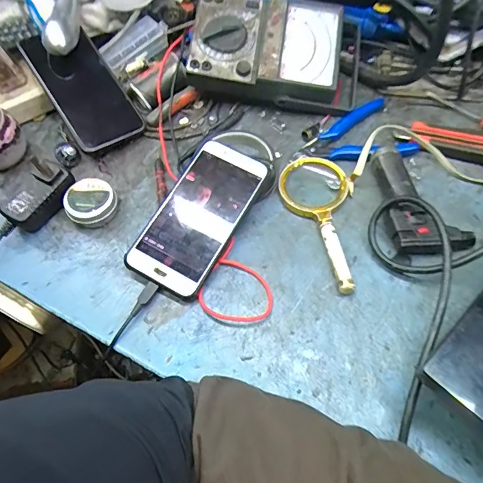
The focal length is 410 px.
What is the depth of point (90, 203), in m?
0.406
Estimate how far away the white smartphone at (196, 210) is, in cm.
39.8
